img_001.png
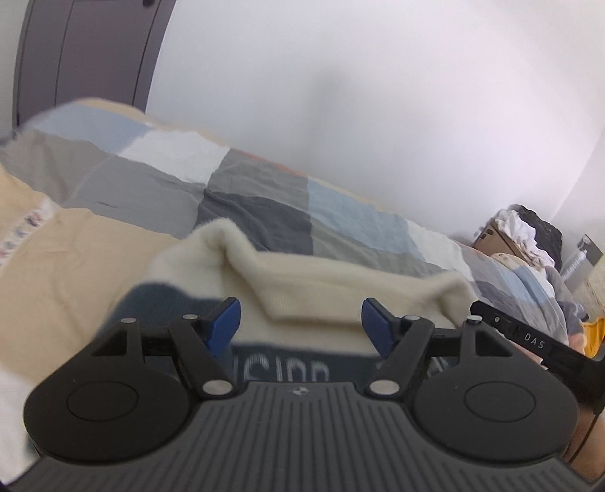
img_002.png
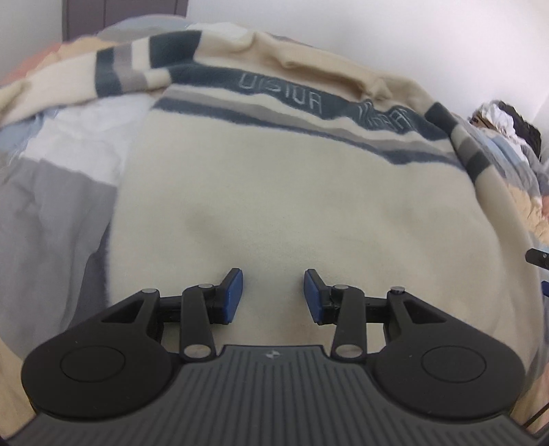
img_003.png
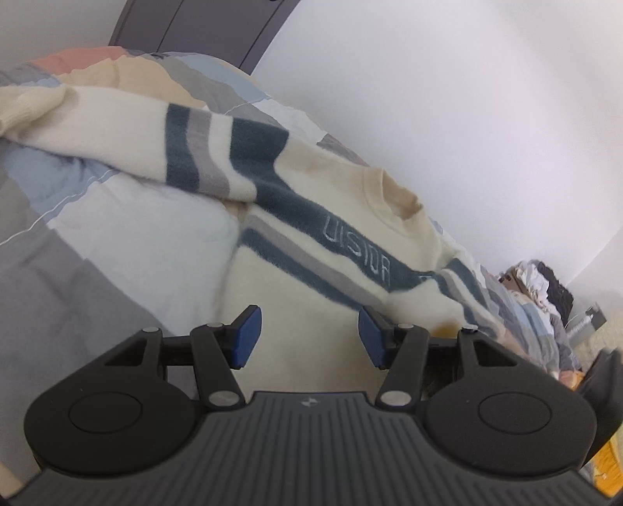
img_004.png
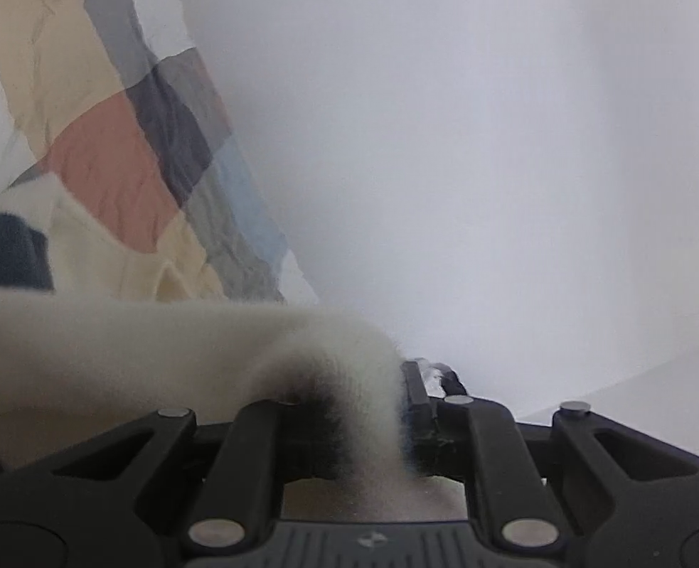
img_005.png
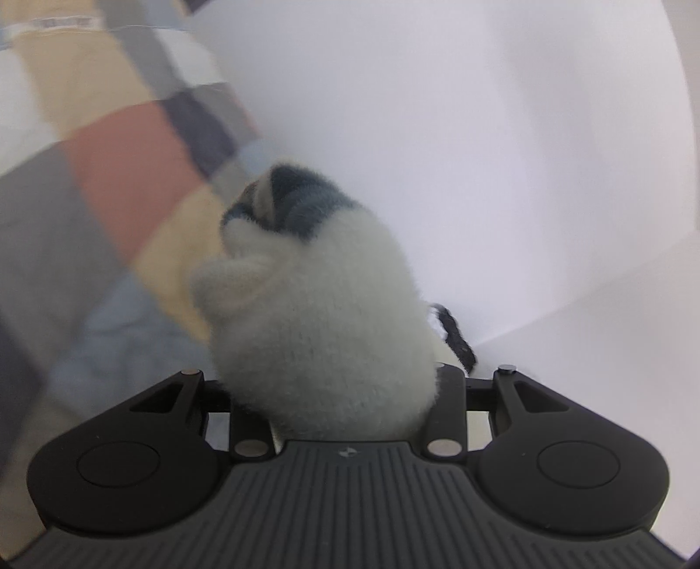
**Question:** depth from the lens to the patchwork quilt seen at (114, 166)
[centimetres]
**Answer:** roughly 29.5 cm

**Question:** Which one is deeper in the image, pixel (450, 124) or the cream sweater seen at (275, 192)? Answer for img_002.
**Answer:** pixel (450, 124)

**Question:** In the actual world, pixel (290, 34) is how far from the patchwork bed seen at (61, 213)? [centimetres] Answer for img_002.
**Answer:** roughly 122.0 cm

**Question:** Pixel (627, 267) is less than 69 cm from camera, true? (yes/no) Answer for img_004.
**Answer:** no

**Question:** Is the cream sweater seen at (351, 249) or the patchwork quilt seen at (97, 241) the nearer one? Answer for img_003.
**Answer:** the patchwork quilt

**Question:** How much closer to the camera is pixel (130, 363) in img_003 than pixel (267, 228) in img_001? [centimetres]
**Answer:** 36.1 cm

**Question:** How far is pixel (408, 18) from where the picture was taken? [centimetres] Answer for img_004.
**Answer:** roughly 125.3 cm

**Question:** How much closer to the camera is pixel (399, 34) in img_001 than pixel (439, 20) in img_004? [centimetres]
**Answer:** 50.6 cm

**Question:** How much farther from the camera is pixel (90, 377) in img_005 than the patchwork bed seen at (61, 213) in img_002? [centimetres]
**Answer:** 2.9 cm

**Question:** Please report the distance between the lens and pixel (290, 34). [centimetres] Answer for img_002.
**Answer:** roughly 99.5 cm

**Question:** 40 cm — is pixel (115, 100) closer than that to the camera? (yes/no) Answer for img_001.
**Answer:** no

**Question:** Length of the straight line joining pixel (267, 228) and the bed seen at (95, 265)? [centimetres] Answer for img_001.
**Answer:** roughly 25.7 cm

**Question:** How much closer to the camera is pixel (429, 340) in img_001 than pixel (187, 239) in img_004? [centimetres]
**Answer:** 58.5 cm

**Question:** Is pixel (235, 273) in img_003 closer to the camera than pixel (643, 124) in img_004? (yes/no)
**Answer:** yes

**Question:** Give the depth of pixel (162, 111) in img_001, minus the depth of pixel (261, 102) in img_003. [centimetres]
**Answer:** 25.1 cm

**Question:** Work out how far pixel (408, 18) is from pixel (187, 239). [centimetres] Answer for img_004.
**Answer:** roughly 92.8 cm

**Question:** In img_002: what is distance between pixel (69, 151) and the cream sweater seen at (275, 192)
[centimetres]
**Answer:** roughly 22.3 cm

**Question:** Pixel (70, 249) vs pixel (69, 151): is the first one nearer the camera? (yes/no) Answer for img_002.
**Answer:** yes

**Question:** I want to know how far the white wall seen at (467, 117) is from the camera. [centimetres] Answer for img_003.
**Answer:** roughly 103.0 cm

